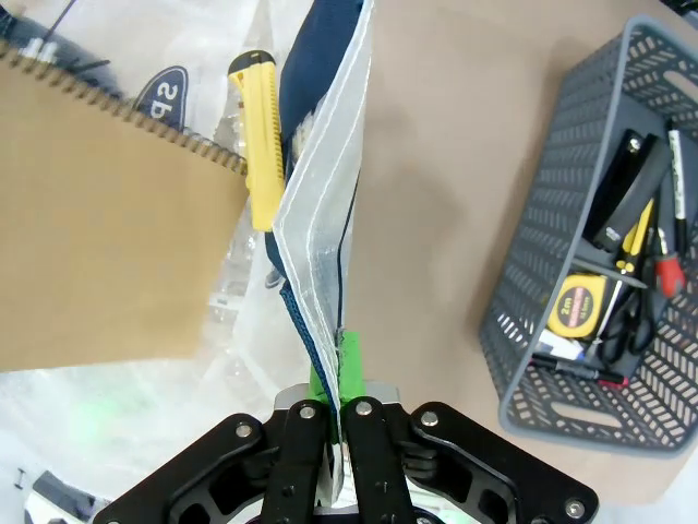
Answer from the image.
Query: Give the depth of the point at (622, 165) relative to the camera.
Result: 30.6 cm
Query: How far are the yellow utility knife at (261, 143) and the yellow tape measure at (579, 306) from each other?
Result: 32.8 cm
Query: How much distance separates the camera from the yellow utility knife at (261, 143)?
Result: 24.0 cm
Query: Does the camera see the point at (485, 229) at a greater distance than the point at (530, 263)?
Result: Yep
